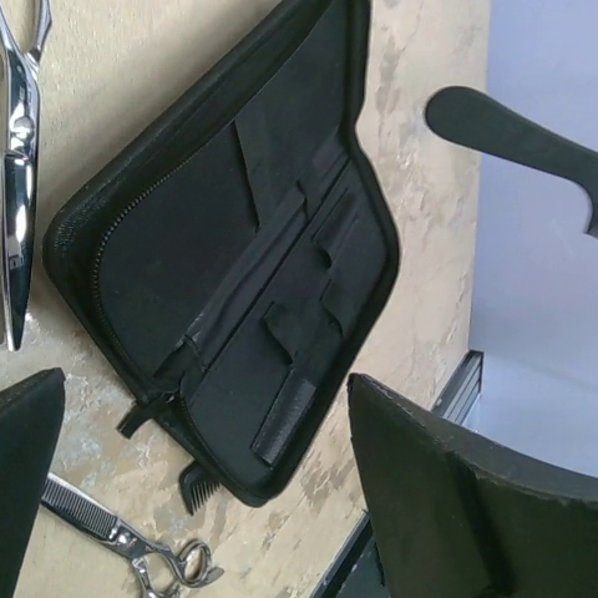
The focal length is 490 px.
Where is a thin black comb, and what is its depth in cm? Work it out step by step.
Location: (196, 485)
Opposite edges: (182, 498), (206, 473)
Size in the image = √((206 − 182)² + (498 − 473)²) = 35 px
True size ≈ 1.8 cm
Distance = focal length × true size ÷ size in the image = 490 × 1.8 ÷ 35 = 25.2 cm
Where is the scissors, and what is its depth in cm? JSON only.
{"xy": [66, 501], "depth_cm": 18.7}
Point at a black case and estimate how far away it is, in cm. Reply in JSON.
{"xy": [224, 261], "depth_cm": 23.5}
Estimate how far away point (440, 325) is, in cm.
57.9
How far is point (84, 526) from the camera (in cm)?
19.6
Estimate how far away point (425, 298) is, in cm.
51.4
